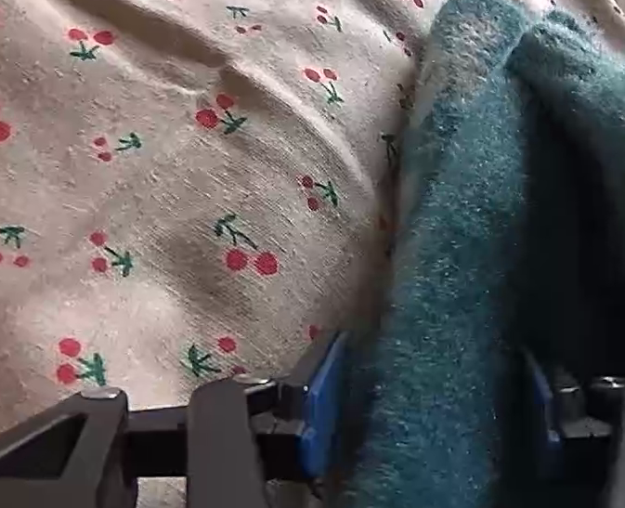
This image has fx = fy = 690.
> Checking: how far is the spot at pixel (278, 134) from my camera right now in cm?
about 19 centimetres
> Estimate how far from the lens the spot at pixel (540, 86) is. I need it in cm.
about 17 centimetres
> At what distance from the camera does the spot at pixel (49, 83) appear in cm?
about 17 centimetres
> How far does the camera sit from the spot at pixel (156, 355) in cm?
about 15 centimetres
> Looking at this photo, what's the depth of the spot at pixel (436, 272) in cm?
about 15 centimetres
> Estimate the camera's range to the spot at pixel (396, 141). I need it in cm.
about 22 centimetres
